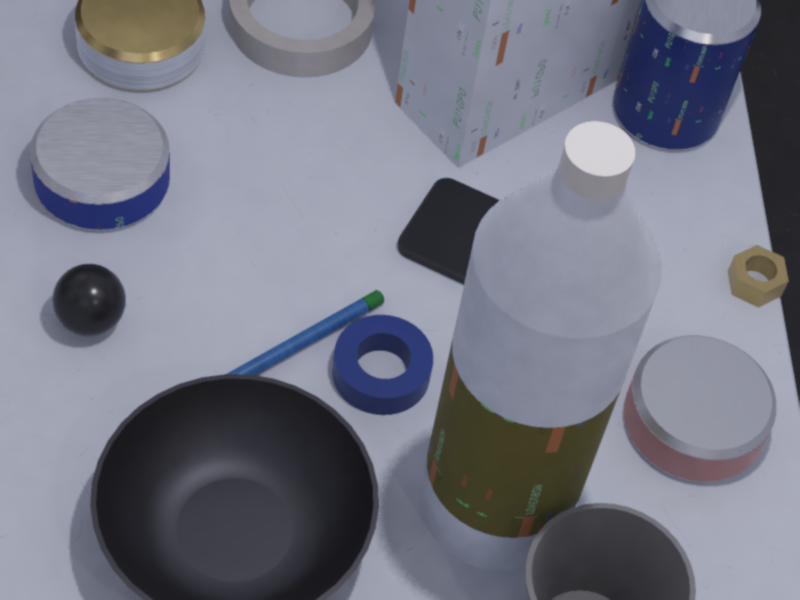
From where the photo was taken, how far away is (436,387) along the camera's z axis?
101.5 centimetres

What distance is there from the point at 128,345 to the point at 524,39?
0.304 m

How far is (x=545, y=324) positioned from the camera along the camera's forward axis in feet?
2.488

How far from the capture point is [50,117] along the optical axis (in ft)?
3.479

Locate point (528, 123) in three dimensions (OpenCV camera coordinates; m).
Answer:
(0.085, -0.117, 1.133)

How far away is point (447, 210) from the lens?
42.63 inches

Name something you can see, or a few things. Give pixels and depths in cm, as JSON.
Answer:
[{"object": "can", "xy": [140, 40], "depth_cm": 110.5}]

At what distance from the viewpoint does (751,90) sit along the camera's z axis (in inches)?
97.72

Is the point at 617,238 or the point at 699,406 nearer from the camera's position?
the point at 617,238

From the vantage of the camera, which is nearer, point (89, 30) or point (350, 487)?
point (350, 487)

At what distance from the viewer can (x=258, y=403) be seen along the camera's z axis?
0.962 meters

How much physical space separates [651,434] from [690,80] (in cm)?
24.3

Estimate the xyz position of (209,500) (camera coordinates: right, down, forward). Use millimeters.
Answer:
(-106, 112, 952)

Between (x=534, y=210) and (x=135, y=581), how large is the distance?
305 millimetres

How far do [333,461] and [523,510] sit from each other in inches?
4.72

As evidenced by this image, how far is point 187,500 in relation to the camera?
951 millimetres

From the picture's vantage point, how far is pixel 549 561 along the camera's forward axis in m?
0.906

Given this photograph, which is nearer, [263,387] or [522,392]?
[522,392]
